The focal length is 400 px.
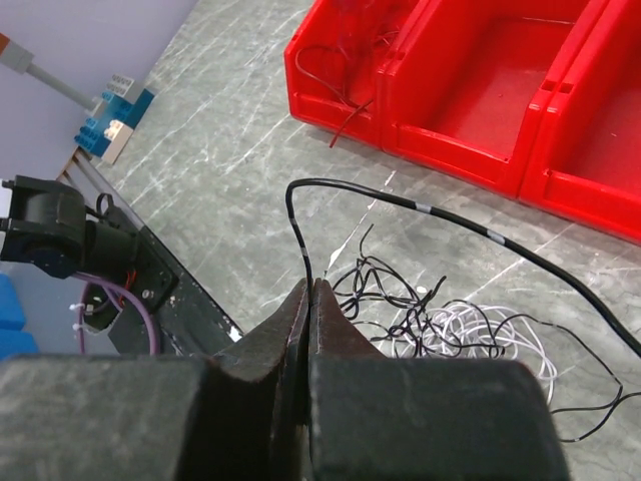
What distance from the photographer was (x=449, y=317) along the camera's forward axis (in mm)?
302

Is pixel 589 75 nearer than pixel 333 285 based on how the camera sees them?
Yes

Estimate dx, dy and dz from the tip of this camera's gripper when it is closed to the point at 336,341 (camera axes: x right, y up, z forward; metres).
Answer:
(0.007, -0.004, -0.063)

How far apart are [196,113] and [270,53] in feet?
0.436

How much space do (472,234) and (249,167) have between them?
0.872 ft

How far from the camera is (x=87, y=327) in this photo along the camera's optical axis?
503mm

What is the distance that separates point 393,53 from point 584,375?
0.875 feet

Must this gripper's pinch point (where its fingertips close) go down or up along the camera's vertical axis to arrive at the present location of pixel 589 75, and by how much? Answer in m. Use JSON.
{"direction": "up", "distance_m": 0.117}

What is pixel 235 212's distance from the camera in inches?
17.65

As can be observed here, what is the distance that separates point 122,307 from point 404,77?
0.415 metres

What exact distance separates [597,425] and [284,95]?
1.402 ft

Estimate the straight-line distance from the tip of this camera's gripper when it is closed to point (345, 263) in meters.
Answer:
0.212

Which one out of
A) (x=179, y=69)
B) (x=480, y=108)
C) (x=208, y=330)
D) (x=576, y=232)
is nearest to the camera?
(x=576, y=232)

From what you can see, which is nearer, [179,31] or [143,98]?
[143,98]

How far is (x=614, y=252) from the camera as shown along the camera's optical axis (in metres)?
0.264

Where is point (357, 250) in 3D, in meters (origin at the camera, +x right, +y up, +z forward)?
(0.026, -0.010, 0.358)

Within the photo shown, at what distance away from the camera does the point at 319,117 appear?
385mm

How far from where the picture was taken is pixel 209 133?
51.8cm

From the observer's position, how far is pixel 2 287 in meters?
0.608

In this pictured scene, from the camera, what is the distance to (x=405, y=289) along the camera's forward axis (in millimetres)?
325

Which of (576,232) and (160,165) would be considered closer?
(576,232)

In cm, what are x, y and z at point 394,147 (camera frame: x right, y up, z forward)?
(5.6, 7.7, 33.4)

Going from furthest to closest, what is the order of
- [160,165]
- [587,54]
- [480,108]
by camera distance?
[160,165] → [480,108] → [587,54]

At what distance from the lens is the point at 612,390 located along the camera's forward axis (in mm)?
242

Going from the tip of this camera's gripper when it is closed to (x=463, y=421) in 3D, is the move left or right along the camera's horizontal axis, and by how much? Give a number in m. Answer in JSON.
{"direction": "right", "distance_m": 0.016}

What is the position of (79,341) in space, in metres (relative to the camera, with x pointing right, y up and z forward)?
(-0.318, -0.131, 0.498)

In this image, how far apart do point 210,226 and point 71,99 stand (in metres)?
0.338
